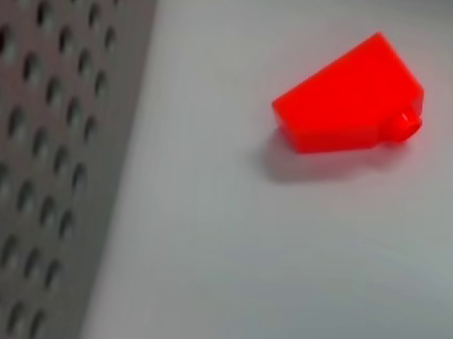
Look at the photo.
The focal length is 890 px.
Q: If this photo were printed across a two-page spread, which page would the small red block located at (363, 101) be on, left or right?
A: right
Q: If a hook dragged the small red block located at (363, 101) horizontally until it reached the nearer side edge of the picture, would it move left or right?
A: right
